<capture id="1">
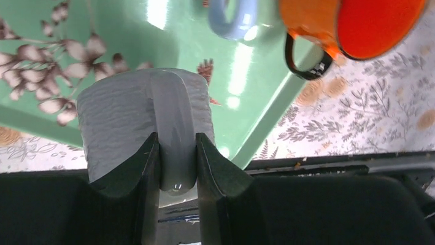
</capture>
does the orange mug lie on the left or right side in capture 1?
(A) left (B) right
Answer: (B)
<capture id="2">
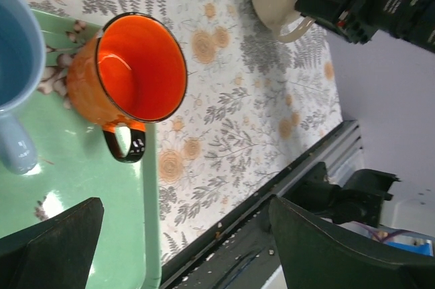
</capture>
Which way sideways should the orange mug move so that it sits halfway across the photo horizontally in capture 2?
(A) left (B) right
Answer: (B)
